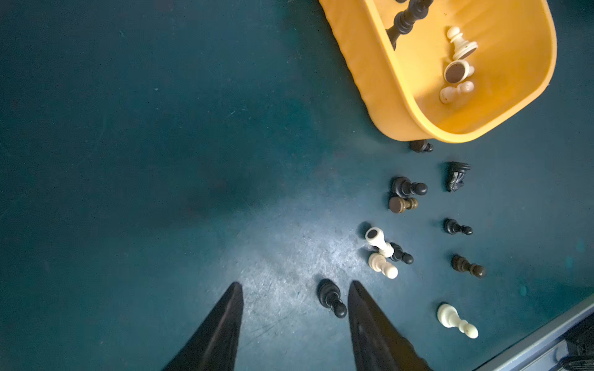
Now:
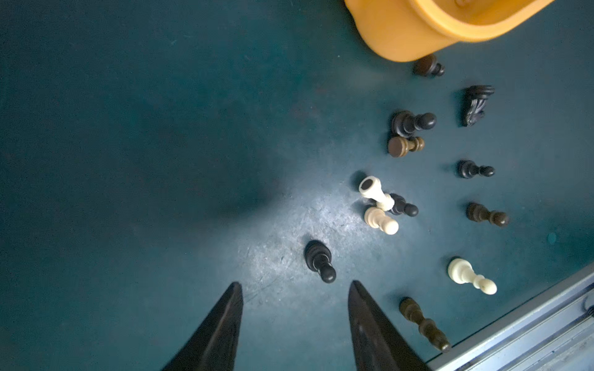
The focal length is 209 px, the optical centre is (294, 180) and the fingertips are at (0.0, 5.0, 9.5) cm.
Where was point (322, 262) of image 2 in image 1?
[334, 299]
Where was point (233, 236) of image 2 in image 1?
[259, 270]
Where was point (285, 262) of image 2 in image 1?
[300, 296]
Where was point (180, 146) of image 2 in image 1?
[226, 191]
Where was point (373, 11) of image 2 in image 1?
[383, 108]
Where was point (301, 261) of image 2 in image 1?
[313, 297]
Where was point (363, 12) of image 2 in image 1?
[375, 106]
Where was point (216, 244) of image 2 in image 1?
[244, 275]
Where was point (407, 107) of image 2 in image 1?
[404, 174]
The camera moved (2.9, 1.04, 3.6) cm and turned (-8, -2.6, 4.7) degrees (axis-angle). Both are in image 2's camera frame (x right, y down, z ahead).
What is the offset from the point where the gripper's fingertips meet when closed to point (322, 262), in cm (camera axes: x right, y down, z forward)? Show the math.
Same point in image 1: (334, 299)
Lens distortion: small
Without the rotation = (334, 299) rotated by (8, 2.6, -4.7) degrees = (349, 260)
Shift in x = 349 - 322 = 27 px
Pixels from centre = 349 - 294 = 55 px
Depth = (focal length * move right - pixels from centre * move ahead) / shift = (209 * 2.9 - 55 * 3.6) / 27 = (606.1 - 198) / 27 = 408.1 / 27 = 15.1 cm
Right of the camera: about 2.0 cm
Down from the camera: about 5.6 cm
Offset = (right, down, depth) - fingertips = (2.0, 5.6, 15.1) - (0.0, 5.0, 9.5) = (2.0, 0.6, 5.6) cm
Would closing now pinch that exact spot? no
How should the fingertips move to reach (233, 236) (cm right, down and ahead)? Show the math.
Same point in image 1: (259, 270)
Lens distortion: small
Without the rotation = (259, 270) rotated by (8, 2.6, -4.7) degrees = (276, 239)
Shift in x = 276 - 233 = 43 px
Pixels from centre = 276 - 294 = -18 px
Depth = (focal length * move right - pixels from centre * move ahead) / shift = (209 * 2.9 - (-18) * 3.6) / 43 = (606.1 - (-64.8)) / 43 = 670.9 / 43 = 15.6 cm
Right of the camera: about -4.6 cm
Down from the camera: about 3.9 cm
Offset = (right, down, depth) - fingertips = (-4.6, 3.9, 15.6) - (0.0, 5.0, 9.5) = (-4.6, -1.1, 6.1) cm
Would closing now pinch that exact spot? no
